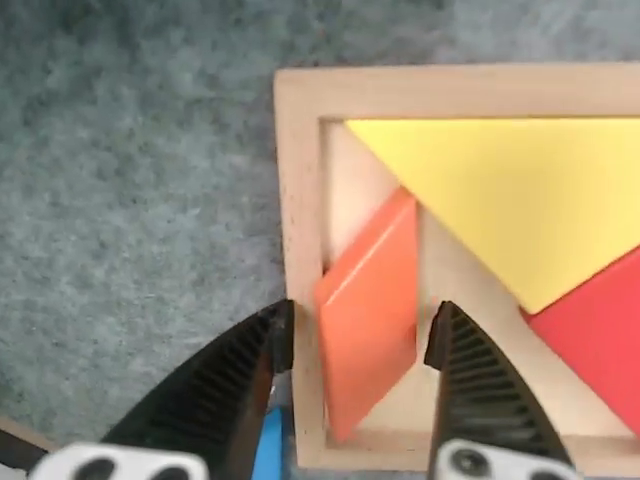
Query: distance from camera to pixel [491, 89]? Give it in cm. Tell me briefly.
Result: The depth is 10.0 cm.
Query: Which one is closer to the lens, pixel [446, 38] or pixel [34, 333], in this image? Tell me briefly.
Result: Closer: pixel [446, 38]
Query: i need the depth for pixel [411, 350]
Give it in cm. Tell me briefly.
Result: Maybe 13.1 cm.
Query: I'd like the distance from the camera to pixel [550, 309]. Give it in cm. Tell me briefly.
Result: 12.2 cm or so.
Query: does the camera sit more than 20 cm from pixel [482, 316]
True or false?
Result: false
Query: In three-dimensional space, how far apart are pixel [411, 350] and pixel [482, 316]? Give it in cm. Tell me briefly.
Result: Close to 2.4 cm.
